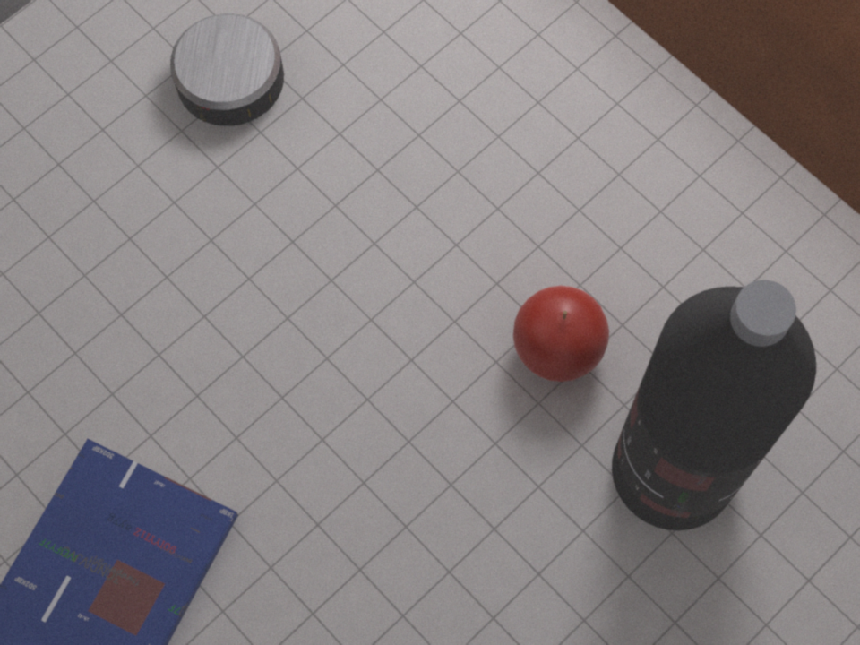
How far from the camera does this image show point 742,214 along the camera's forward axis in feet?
3.51

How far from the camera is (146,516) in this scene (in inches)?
38.56

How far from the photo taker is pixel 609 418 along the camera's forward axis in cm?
101.2

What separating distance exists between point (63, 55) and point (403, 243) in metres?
0.32

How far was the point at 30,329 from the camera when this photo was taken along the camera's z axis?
1043 millimetres

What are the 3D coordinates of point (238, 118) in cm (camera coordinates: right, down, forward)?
(-14.7, -15.7, 108.7)

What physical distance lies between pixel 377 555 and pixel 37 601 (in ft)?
0.76

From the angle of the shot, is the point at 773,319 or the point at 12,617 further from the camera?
the point at 12,617

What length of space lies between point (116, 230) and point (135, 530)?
0.774ft

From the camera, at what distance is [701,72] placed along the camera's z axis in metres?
1.27

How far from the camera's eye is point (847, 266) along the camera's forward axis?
1.05 meters

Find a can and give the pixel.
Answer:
(227, 69)

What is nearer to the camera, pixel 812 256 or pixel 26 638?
pixel 26 638

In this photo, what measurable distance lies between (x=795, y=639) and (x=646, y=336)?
0.774 ft

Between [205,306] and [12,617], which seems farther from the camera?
[205,306]

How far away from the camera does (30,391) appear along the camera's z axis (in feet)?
3.36

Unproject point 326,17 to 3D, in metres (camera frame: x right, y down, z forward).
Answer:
(-0.083, -0.245, 1.136)

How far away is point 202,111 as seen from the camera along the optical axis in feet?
3.55
